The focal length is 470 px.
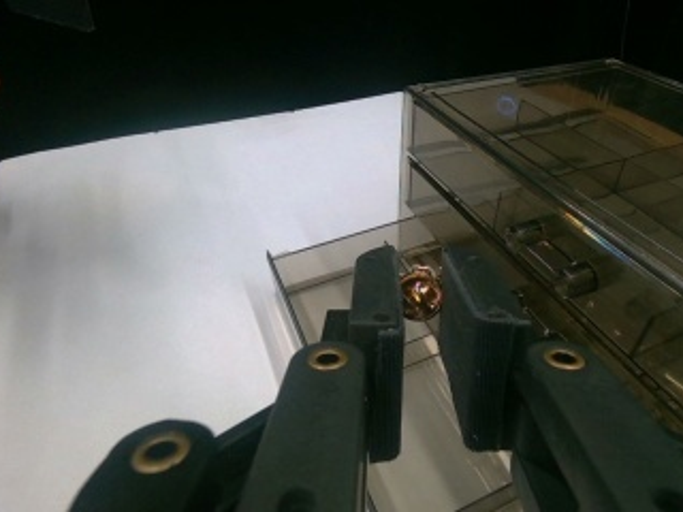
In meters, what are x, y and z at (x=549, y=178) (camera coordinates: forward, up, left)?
(0.157, 0.027, -0.073)

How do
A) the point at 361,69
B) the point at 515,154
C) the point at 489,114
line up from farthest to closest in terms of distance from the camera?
the point at 361,69, the point at 489,114, the point at 515,154

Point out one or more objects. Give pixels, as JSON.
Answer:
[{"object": "small coppery ring-like trinket", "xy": [421, 293]}]

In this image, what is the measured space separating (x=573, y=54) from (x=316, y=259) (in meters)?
1.30

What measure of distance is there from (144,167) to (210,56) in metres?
0.52

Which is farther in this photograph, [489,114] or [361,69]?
[361,69]

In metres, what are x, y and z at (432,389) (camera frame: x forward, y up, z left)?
(0.213, -0.062, -0.042)

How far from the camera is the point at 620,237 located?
0.13 meters

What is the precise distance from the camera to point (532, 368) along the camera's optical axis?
65mm

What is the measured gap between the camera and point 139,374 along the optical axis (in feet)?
0.76

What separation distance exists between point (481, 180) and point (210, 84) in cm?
78.8

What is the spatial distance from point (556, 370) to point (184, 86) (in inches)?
35.38

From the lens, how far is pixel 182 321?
0.850 feet

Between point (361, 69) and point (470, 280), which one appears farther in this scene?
point (361, 69)

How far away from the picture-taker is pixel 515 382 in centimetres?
7.1

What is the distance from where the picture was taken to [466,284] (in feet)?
0.26

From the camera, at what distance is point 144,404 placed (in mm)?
218

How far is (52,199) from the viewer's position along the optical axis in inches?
14.33
